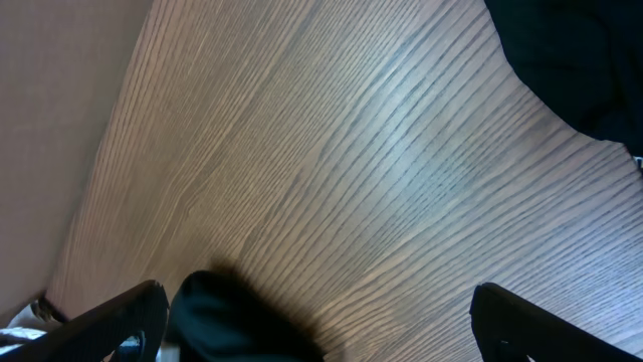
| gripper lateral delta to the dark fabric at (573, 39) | right by 170 millimeters |
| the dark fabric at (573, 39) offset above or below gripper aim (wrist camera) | up by 67 millimeters |
